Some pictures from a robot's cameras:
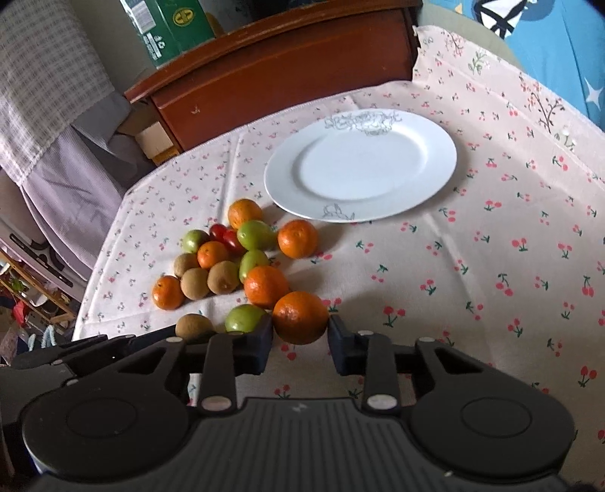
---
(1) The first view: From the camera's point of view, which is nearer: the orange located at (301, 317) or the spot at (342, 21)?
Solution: orange located at (301, 317)
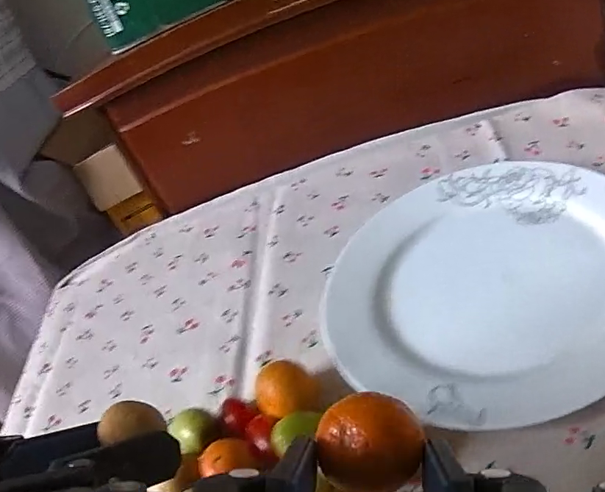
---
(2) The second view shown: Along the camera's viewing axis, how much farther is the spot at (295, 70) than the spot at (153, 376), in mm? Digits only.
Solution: 68
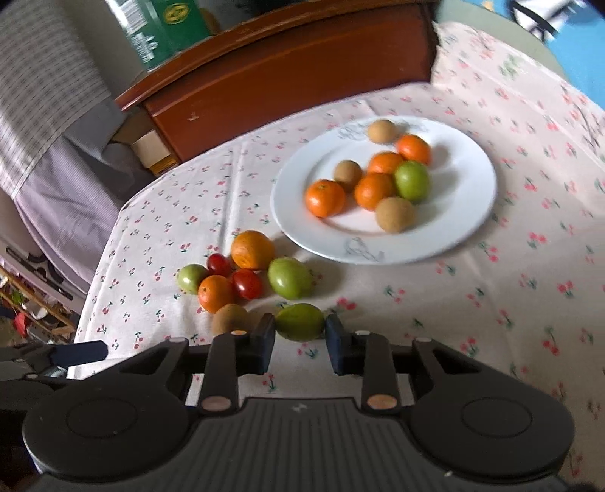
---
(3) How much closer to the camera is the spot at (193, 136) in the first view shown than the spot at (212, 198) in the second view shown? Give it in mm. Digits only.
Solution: 73
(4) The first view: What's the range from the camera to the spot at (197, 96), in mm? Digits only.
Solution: 386
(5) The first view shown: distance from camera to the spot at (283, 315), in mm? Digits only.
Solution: 138
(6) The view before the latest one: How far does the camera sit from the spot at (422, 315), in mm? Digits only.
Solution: 299
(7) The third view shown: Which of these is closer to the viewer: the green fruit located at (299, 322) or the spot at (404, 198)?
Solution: green fruit located at (299, 322)
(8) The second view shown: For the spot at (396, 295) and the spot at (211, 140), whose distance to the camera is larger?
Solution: spot at (211, 140)
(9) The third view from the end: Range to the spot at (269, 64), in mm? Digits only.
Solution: 360
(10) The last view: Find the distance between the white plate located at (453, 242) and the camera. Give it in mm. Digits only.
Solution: 167
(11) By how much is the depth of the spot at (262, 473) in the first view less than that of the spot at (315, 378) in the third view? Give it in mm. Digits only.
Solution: 123
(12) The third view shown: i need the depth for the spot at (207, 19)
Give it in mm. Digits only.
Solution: 253
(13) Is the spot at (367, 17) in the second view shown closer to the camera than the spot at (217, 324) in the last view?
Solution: No.
